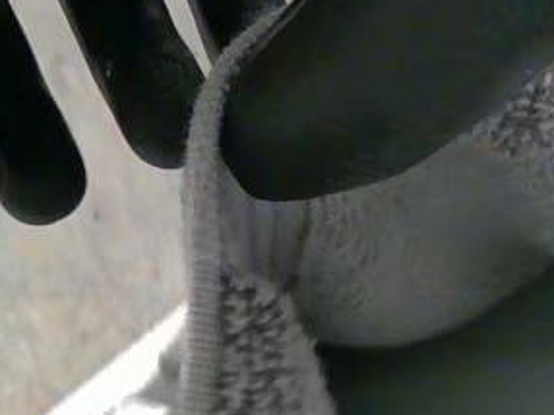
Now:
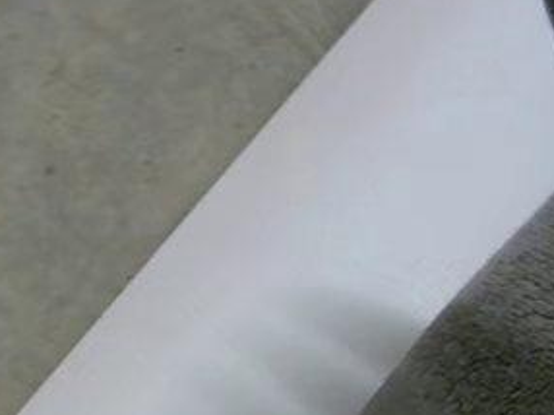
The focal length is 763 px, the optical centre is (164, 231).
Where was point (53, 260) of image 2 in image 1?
[84, 297]
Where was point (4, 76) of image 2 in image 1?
[73, 123]
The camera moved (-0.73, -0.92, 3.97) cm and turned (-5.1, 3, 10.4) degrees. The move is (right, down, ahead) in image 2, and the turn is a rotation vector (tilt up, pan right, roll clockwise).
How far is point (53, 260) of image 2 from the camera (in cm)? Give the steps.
Match in image 1: (84, 297)
Lens distortion: small
With the camera's turn undone = (84, 297) rotated by (5.1, -3, -10.4) degrees = (51, 246)
Disparity in y = 246 - 260 = -14 px
Pixels from centre = 246 - 231 = 15 px
Depth = (focal length · move down - pixels from centre · move ahead) / disparity = (763 · (-0.92) - 15 · 3.97) / (-14) = (-701.96 - 59.55) / (-14) = -761.51 / (-14) = 54.4 cm
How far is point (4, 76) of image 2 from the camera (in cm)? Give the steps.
Match in image 1: (73, 123)
Lens distortion: small
With the camera's turn undone = (73, 123) rotated by (5.1, -3, -10.4) degrees = (6, 74)
Disparity in x = 6 - 4 = 2 px, too small to triangulate
Depth ≈ 52.8 cm
